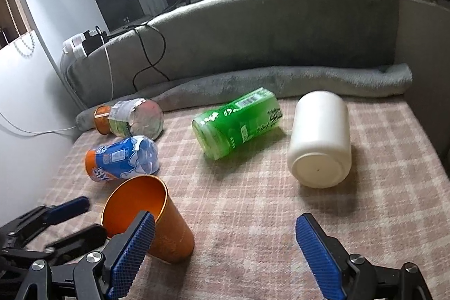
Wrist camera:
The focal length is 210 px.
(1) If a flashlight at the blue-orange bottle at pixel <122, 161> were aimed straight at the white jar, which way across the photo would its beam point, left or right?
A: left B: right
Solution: B: right
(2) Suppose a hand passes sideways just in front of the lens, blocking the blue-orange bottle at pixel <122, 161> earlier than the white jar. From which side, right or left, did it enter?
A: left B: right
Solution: A: left
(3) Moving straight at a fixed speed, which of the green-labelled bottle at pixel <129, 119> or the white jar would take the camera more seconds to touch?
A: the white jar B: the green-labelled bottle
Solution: B: the green-labelled bottle
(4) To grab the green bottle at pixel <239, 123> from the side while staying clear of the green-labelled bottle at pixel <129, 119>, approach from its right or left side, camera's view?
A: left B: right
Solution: B: right
